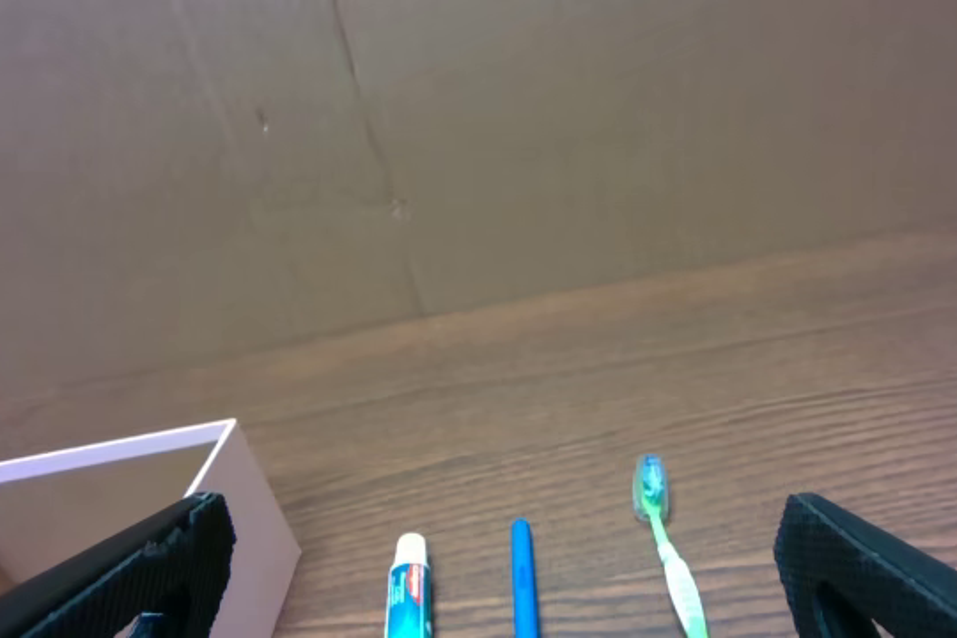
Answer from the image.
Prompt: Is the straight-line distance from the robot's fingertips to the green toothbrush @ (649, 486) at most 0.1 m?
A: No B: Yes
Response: A

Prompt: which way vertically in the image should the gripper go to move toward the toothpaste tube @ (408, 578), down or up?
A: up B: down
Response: B

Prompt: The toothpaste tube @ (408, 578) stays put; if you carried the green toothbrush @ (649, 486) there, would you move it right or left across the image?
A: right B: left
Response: B

